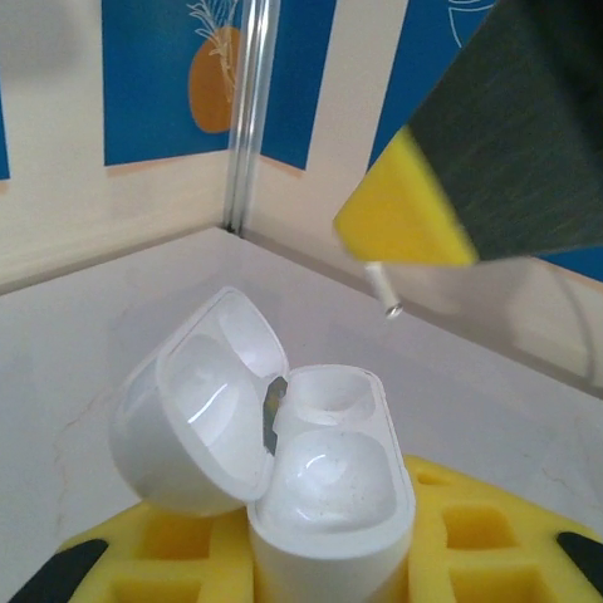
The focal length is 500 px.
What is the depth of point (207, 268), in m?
0.734
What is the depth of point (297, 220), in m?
0.873
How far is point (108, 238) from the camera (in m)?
0.710
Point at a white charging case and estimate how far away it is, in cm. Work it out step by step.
Location: (329, 501)
Opposite edges: (158, 349), (402, 561)
Size in pixels = √((402 − 158)² + (561 − 349)²) = 323 px
Physical size ≈ 3.8 cm
Distance from the camera = focal length × physical size / size in pixels = 500 × 3.8 / 323 = 5.9 cm
